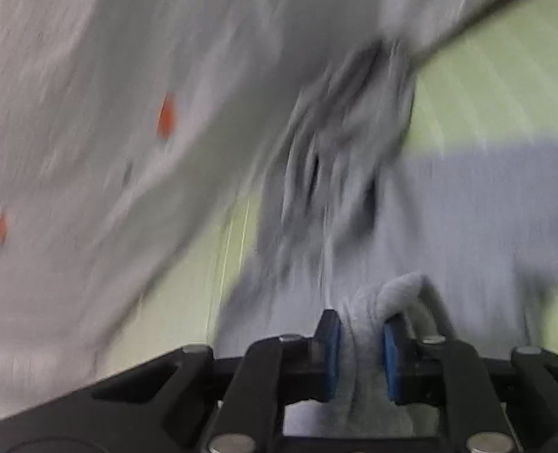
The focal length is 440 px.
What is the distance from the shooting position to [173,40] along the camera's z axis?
48.6 centimetres

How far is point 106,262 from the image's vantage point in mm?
750

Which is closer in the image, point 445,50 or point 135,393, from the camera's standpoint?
point 135,393

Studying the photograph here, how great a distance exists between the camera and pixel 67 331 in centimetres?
83.0

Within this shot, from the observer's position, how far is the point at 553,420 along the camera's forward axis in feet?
0.178

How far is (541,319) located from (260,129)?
433mm

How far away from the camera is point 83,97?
54.3 cm

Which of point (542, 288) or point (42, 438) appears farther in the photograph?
point (542, 288)

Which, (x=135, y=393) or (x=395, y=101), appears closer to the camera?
(x=135, y=393)

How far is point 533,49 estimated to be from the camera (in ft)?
1.110

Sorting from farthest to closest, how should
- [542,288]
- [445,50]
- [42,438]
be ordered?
[445,50] → [542,288] → [42,438]

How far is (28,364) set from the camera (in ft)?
2.771

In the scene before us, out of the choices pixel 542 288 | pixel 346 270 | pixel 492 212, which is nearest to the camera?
pixel 542 288

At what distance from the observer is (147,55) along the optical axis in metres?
0.502

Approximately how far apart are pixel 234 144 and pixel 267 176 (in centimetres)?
6.5

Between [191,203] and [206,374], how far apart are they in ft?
1.926

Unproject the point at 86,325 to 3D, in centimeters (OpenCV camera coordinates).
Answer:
(-39.9, 20.0, 82.1)

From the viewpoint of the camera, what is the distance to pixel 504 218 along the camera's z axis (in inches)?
10.78

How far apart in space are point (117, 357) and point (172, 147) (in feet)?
1.530

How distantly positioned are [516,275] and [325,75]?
35.9 cm

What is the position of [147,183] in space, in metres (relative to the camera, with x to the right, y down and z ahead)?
(-0.199, -0.062, 0.637)

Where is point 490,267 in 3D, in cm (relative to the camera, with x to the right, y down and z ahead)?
(13.3, 2.7, 25.5)

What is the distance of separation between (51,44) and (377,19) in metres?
0.412
